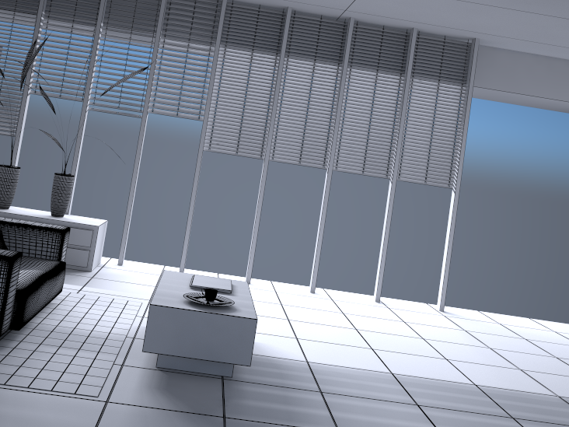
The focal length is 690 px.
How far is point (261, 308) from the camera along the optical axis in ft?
21.2

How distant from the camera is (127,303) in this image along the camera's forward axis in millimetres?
5762

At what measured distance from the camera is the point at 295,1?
23.2 feet

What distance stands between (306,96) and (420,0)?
1.78 meters

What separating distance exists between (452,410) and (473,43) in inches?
181

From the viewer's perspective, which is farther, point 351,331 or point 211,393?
point 351,331

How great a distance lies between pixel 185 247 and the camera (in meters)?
7.46

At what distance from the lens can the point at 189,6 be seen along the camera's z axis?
737 cm

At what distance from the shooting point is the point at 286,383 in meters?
4.42

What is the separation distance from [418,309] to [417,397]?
10.4 ft

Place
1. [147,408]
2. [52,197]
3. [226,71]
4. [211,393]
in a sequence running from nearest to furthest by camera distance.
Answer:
[147,408]
[211,393]
[52,197]
[226,71]

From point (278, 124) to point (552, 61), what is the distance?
3.36 m

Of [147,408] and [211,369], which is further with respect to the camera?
[211,369]

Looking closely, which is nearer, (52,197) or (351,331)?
(351,331)

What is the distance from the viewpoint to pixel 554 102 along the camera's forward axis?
326 inches

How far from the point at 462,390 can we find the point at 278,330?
150 cm

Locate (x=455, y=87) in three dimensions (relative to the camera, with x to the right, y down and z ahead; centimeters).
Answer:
(194, -143, 774)

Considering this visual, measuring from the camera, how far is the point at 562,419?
4658mm

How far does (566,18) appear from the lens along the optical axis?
20.5 feet

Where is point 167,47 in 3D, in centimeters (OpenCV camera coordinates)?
(-129, -183, 737)

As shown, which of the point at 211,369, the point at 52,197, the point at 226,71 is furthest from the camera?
the point at 226,71

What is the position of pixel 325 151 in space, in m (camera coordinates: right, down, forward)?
(0.46, -0.70, 7.67)

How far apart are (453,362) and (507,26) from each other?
134 inches
